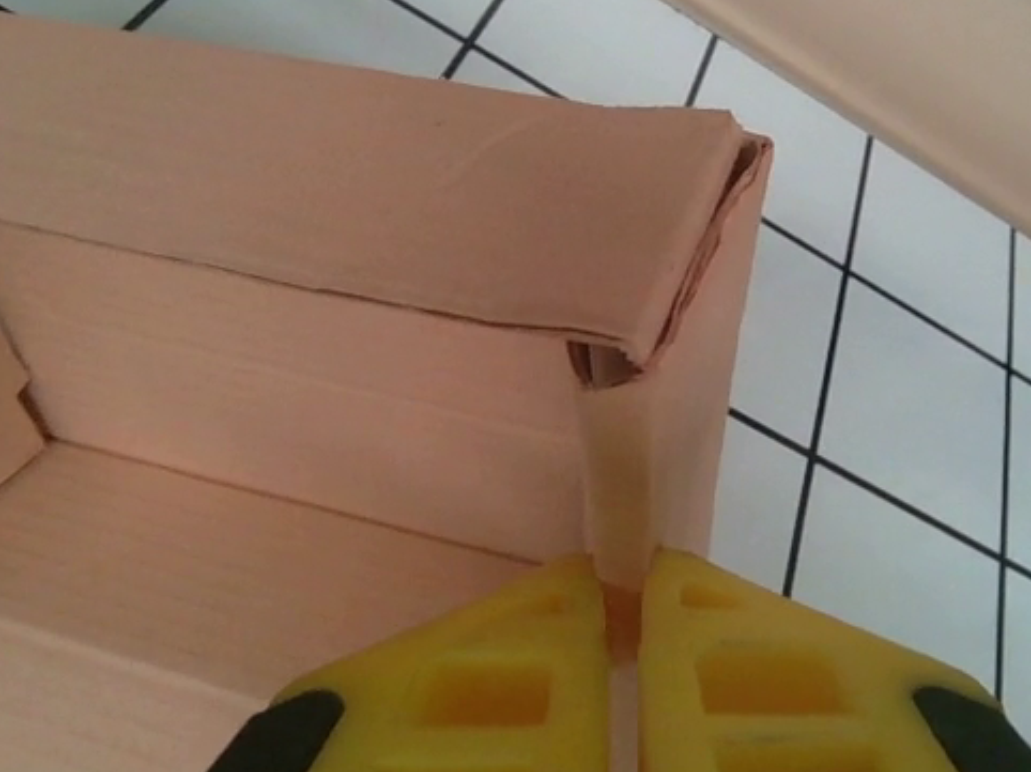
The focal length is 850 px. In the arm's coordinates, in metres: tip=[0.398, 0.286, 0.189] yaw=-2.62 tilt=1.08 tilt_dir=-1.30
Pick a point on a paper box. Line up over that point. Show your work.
Paper box: pixel (328, 229)
Spot straight below the gripper: (359, 736)
Offset right in the picture ~ -0.038 m
Offset up in the picture ~ 0.033 m
Picture right, in the arm's axes = (cos(yaw), sin(yaw)) = (cos(-2.62), sin(-2.62)) = (-0.867, -0.498)
Picture up, in the arm's axes = (-sin(yaw), cos(yaw)) = (0.498, -0.867)
Move = offset right * picture right + offset up * picture up = -0.038 * (-0.867, -0.498) + 0.033 * (0.498, -0.867) = (0.049, -0.010) m
New position = tip + move = (0.398, 0.286) + (0.049, -0.010) = (0.447, 0.276) m
Length of the move = sqrt(0.049**2 + (-0.010)**2) = 0.050 m
Lined up already (within 0.02 m)? 0.050 >= 0.02, so no
